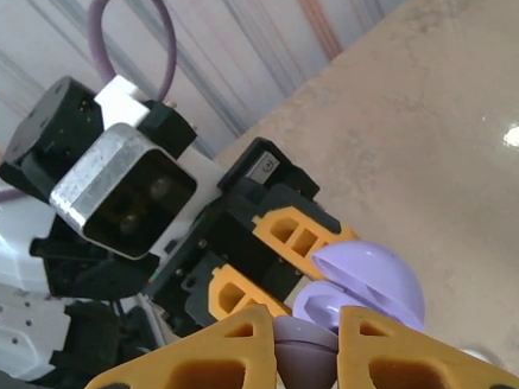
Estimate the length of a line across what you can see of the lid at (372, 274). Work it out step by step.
Real size ≈ 3.9 cm
Edge pixels: (329, 245), (425, 309)
Size in the image = √((425 - 329)² + (309 - 245)²) = 115 px
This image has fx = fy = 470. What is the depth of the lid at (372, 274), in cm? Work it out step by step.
Distance from the camera = focal length · real size / size in the image = 470 · 3.9 / 115 = 15.9 cm
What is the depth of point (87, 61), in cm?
65.6
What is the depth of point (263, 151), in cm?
23.5
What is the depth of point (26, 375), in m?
0.43
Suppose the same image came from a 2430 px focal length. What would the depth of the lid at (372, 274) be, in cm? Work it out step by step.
Distance from the camera = focal length · real size / size in the image = 2430 · 3.9 / 115 = 82.4 cm
